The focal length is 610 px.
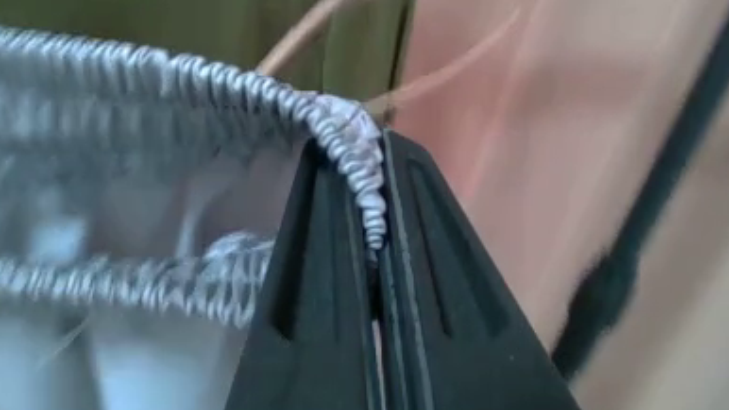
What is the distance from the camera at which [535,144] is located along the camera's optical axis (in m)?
0.61

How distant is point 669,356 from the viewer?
0.69 meters

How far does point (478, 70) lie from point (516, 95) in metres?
0.04

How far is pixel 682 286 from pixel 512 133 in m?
0.23

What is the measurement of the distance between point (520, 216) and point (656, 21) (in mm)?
226

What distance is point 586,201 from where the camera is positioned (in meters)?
0.63

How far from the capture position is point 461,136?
62.8 cm

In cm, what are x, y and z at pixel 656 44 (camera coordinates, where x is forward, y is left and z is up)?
(53.8, -24.8, 13.8)

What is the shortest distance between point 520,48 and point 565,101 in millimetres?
66

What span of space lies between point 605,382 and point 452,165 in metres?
0.31

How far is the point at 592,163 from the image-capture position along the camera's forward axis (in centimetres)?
60.6

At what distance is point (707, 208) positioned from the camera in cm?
59.8

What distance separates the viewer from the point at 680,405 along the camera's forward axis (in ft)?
2.34

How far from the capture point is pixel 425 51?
59.1 centimetres

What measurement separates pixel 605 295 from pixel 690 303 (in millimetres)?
312

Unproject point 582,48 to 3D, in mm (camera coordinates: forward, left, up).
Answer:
(556, -193, 140)

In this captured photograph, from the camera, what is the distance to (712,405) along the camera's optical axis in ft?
2.30

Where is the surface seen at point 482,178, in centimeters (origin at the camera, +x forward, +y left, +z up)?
(64.6, -12.0, 2.8)
